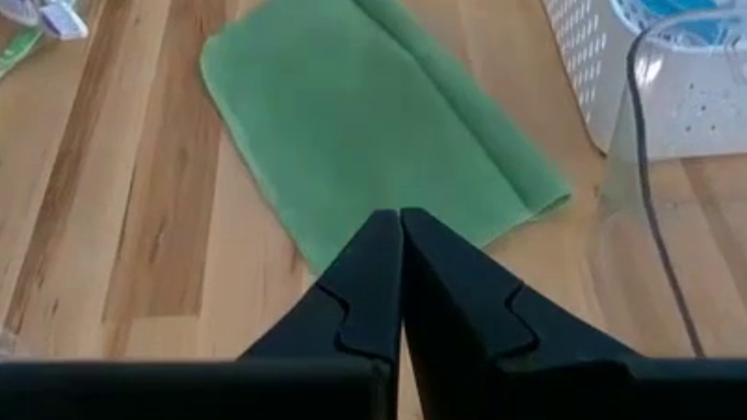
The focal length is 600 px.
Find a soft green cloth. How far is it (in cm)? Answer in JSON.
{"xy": [368, 129], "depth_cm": 29.5}
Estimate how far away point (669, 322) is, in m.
0.234
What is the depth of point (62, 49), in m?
0.361
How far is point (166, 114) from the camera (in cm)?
32.4
